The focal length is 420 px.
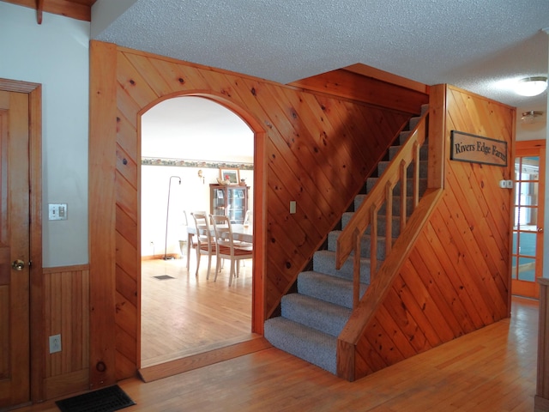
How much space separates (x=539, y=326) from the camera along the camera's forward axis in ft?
8.50

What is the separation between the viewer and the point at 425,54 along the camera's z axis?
2.96 metres

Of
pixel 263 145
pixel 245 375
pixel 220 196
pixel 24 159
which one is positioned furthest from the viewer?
pixel 220 196

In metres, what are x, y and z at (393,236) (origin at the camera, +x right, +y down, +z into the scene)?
(1.12, 0.29, 3.98)

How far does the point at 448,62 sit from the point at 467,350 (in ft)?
7.72

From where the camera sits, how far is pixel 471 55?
2.97 metres

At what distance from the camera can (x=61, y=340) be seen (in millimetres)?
2670

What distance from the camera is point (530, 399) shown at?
8.90 ft

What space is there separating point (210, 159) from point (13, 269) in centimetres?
716

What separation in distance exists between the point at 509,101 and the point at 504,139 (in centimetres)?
39

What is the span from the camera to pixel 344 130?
4.30 meters

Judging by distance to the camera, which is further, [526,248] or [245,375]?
[526,248]

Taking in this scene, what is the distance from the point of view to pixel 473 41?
8.82ft

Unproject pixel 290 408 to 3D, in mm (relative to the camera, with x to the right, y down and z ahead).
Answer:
(96, 1226, 2547)

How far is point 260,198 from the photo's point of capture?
3.70 metres

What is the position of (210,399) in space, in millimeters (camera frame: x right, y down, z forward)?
(-401, 1213, 2643)

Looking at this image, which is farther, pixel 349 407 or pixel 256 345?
pixel 256 345

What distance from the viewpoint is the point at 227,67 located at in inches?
128

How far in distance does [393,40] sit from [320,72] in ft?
2.66

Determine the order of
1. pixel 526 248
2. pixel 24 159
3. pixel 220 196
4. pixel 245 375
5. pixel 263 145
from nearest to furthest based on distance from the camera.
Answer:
pixel 24 159 → pixel 245 375 → pixel 263 145 → pixel 526 248 → pixel 220 196

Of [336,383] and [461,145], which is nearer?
[336,383]

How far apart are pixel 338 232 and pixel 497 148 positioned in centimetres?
189

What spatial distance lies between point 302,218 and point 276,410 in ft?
6.03
